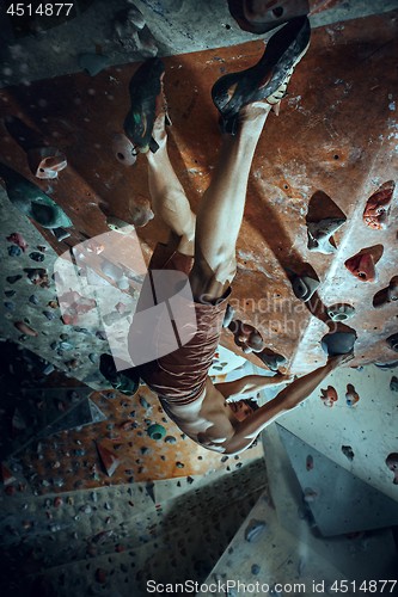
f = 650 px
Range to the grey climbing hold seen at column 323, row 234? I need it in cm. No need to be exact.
about 222cm

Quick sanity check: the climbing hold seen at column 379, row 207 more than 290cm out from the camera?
no

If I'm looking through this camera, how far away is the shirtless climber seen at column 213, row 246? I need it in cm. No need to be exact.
about 206cm

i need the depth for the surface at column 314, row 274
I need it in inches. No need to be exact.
about 96in

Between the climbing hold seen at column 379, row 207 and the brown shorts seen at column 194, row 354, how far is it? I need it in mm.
about 831mm

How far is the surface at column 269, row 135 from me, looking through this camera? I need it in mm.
about 2036mm

